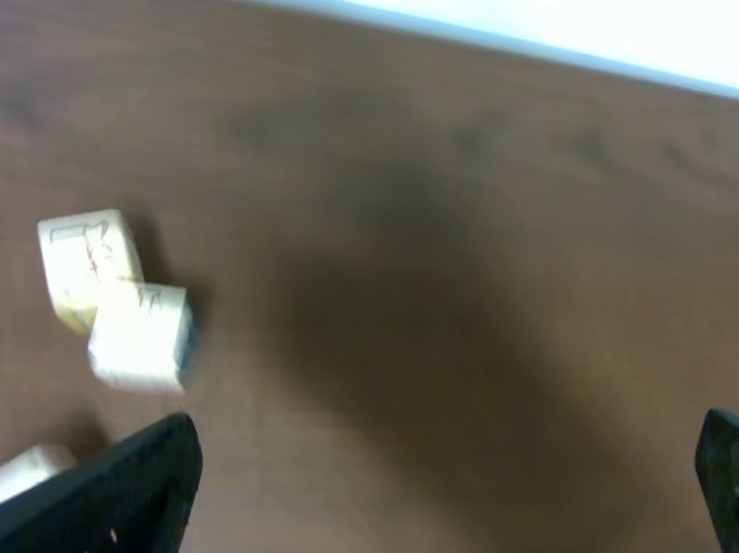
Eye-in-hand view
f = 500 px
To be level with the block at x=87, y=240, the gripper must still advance 12.0 centimeters.
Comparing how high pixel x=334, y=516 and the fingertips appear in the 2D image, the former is lower.
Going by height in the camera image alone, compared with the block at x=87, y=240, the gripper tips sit lower.
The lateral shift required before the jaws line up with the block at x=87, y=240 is 14.6 centimeters left.
